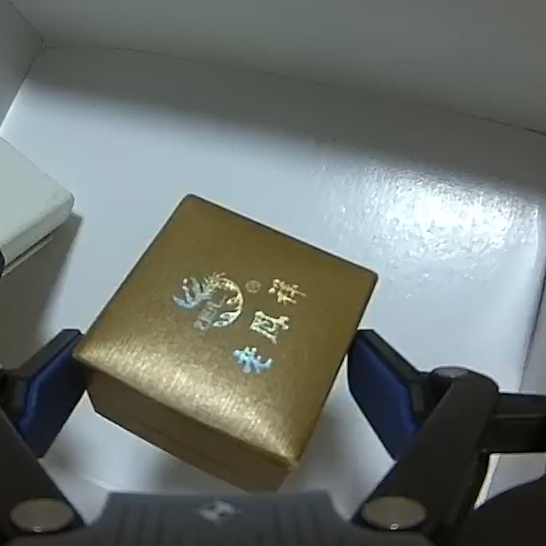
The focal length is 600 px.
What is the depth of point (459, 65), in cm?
23.1
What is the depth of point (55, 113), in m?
0.327
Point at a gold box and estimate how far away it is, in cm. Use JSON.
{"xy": [218, 344], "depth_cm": 12.6}
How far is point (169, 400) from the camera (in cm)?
11.8
